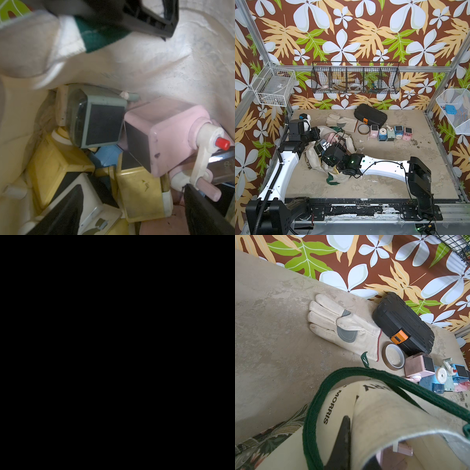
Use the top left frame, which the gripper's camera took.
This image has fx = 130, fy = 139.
The axial distance from the jaws to the yellow pencil sharpener at (139, 191) is 1.6 in.
Laterally, the yellow pencil sharpener at (139, 191) lies away from the gripper tips by 0.3 in right.
